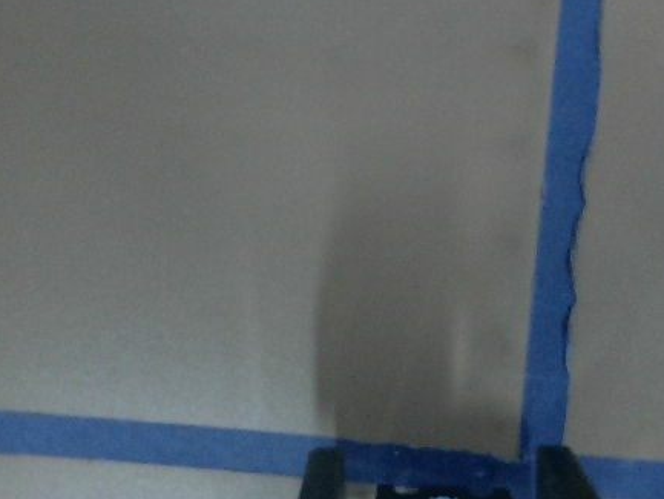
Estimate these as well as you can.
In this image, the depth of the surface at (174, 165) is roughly 0.156 m.
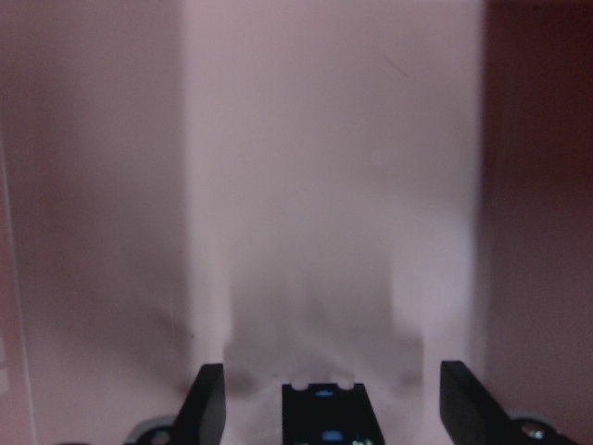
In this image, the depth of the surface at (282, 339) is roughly 0.154 m.
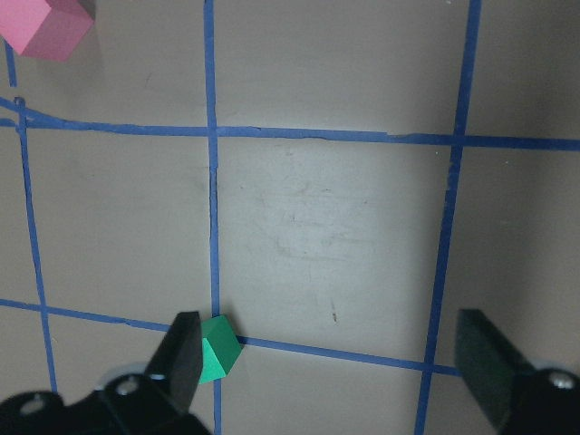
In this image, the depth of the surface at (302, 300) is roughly 0.461 m.
